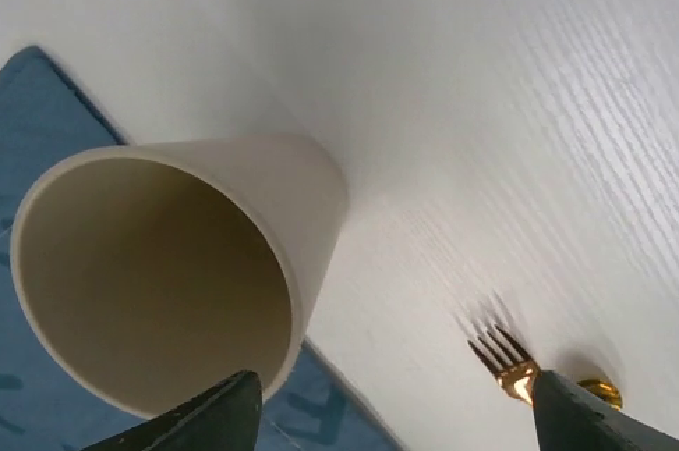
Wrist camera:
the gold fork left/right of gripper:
right
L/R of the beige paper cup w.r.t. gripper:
left
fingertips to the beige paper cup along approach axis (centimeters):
7.1
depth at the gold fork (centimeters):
29.2
